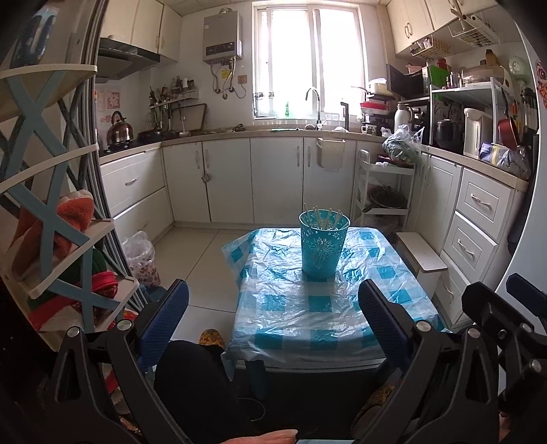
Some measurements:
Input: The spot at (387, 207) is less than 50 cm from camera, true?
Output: no
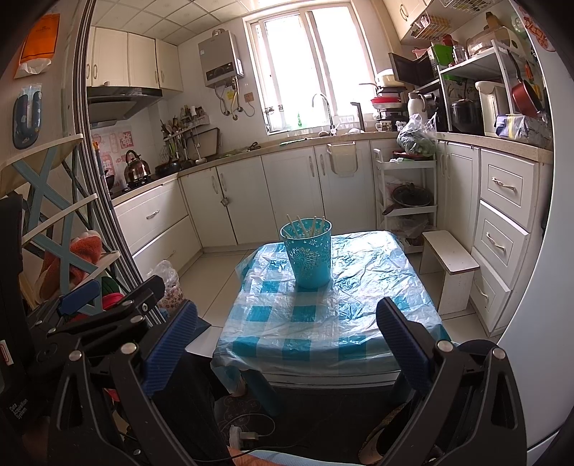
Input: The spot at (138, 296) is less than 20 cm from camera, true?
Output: yes
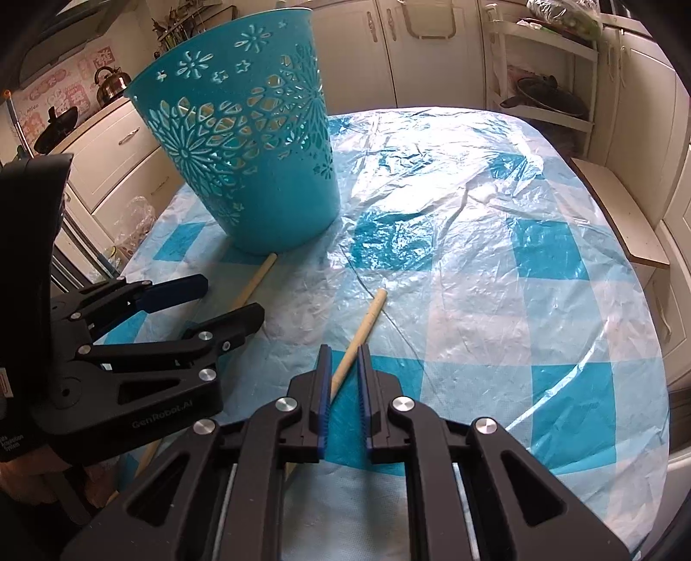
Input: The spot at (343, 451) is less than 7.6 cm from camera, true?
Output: no
